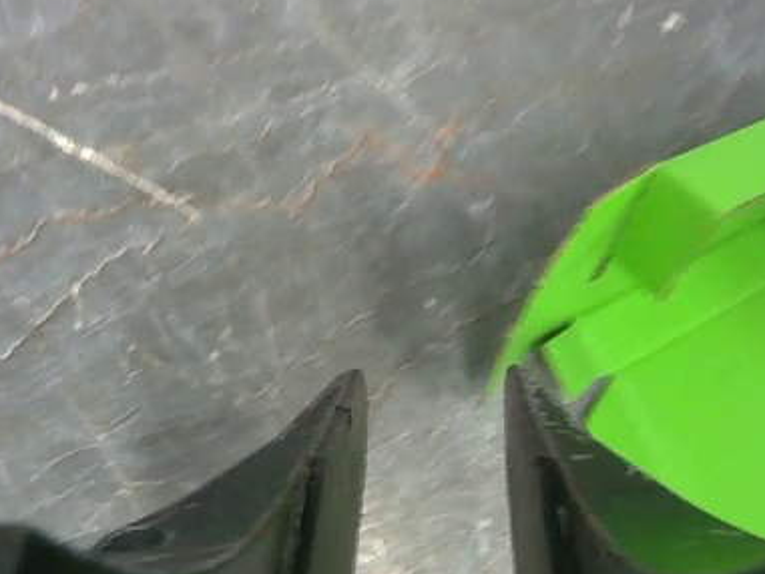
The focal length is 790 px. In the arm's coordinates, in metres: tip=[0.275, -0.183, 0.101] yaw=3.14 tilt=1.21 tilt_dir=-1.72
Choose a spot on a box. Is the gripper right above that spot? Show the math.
Box: pixel (753, 352)
Spot straight below the gripper: (324, 447)
Offset right in the picture: about 0.160 m
Offset up in the picture: about 0.040 m
Picture right, in the arm's axes = (cos(yaw), sin(yaw)) = (cos(3.14), sin(3.14)) = (-1.000, 0.002)
Picture up, in the arm's axes = (-sin(yaw), cos(yaw)) = (-0.002, -1.000)
Move = offset right * picture right + offset up * picture up = 0.160 * (-1.000, 0.002) + 0.040 * (-0.002, -1.000) = (-0.160, -0.040) m
Target = tip + move = (0.275, -0.183) + (-0.160, -0.040) = (0.115, -0.223) m
Length of the move = sqrt((-0.160)^2 + (-0.040)^2) = 0.165 m
Lined up (within 0.02 m)? 0.165 >= 0.02, so no
